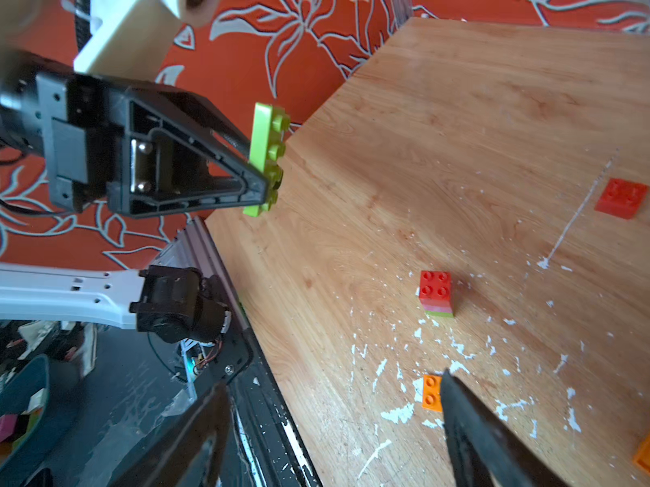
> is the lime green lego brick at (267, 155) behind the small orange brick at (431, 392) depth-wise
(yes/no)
no
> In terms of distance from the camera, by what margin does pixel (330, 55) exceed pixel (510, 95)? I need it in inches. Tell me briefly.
Around 9.8 in deeper.
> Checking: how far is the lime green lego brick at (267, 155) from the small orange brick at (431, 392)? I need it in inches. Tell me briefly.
Around 11.1 in.
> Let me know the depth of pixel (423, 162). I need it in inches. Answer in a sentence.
Pixel (423, 162) sits about 17.9 in away.
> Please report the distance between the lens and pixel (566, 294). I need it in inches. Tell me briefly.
Roughly 11.2 in from the viewpoint.
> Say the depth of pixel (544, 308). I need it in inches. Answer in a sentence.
Its depth is about 11.4 in.
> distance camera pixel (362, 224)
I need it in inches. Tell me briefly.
Roughly 17.9 in.
